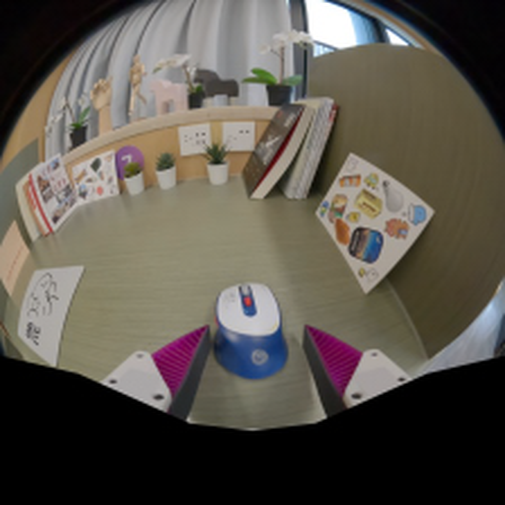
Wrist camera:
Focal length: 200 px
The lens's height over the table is 20.0cm.
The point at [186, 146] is 10.2cm above the table.
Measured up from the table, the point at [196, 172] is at 2.0cm.
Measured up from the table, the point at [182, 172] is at 2.5cm.
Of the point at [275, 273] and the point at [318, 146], the point at [318, 146] is higher.
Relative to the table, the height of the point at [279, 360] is 1.8cm.
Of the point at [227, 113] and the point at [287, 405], the point at [227, 113] is higher.
